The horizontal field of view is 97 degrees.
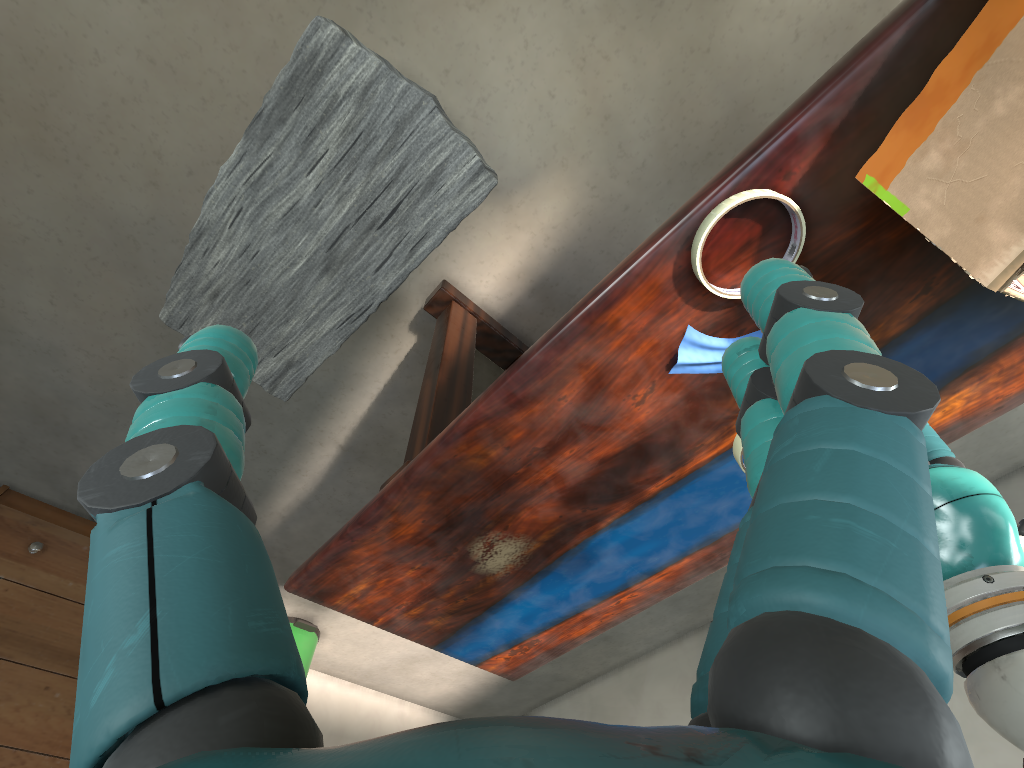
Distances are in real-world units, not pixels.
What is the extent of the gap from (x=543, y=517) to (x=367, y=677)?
7.598 ft

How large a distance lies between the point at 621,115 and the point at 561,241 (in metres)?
0.287

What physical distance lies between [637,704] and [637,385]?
232.0 cm

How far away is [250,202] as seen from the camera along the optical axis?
0.610 m

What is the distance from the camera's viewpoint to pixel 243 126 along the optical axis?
0.956m

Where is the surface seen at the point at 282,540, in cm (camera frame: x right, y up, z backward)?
(-84.9, -57.9, -169.1)

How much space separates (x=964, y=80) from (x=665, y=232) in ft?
0.608

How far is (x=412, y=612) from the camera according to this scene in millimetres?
647

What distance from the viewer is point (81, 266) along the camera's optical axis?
1106 millimetres

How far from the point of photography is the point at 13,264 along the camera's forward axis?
1098mm

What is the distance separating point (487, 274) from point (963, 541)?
3.376ft

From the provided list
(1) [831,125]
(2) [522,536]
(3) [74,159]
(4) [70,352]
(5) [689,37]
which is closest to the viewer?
(1) [831,125]

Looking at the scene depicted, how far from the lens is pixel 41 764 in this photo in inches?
46.22

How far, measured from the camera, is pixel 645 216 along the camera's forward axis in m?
1.087

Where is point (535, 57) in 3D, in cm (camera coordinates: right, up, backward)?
(4.7, 64.9, -90.8)

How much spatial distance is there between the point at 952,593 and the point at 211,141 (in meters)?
1.290

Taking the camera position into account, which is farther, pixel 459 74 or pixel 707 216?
pixel 459 74

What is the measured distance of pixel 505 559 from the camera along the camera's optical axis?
58.6 cm

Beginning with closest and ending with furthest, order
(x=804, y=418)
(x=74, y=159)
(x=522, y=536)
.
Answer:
(x=804, y=418) → (x=522, y=536) → (x=74, y=159)

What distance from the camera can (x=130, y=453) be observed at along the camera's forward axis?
0.256 feet

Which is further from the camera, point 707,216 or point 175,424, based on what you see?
point 707,216

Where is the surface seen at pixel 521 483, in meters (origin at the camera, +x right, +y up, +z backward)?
(0.011, -0.111, -0.512)
